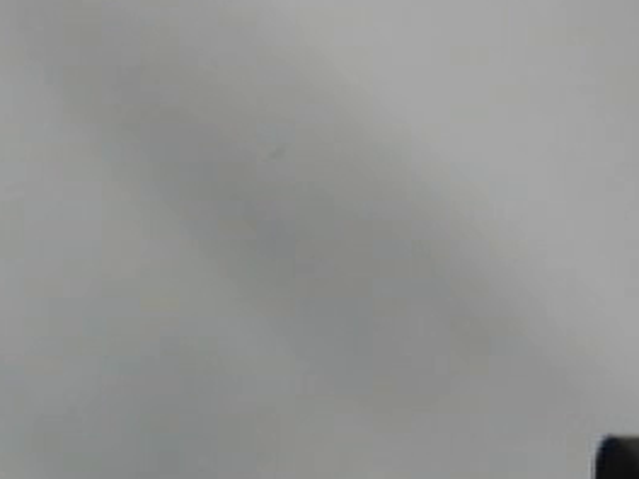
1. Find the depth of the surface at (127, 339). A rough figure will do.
about 32 cm
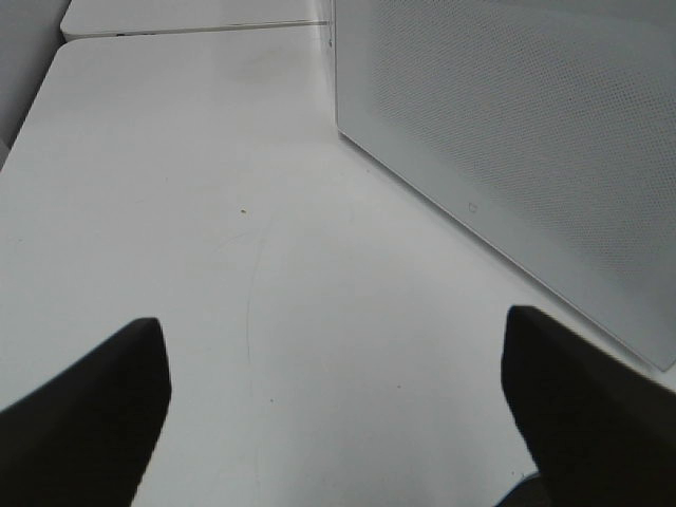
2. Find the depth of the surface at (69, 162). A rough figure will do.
about 55 cm
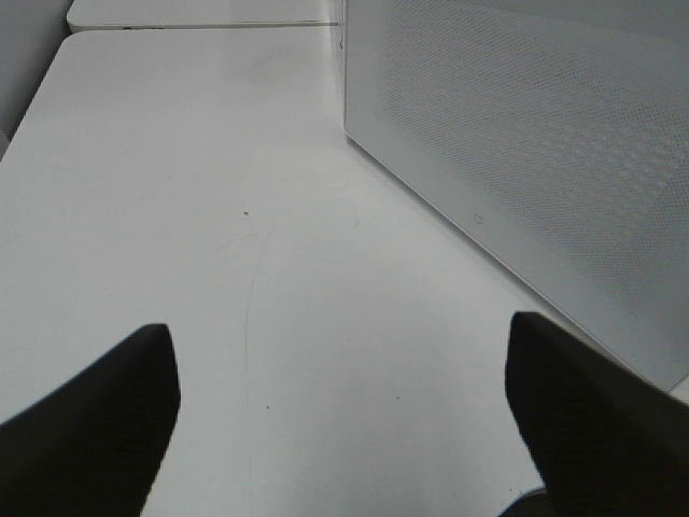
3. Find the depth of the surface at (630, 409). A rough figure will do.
about 8 cm
